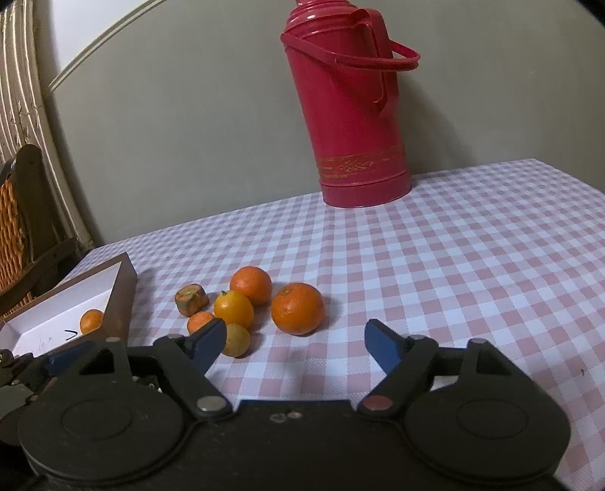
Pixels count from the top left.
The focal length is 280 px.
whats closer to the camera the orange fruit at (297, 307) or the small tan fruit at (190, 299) the orange fruit
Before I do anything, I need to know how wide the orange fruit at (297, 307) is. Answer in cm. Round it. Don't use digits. four centimetres
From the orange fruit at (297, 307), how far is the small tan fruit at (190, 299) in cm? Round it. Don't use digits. twelve centimetres
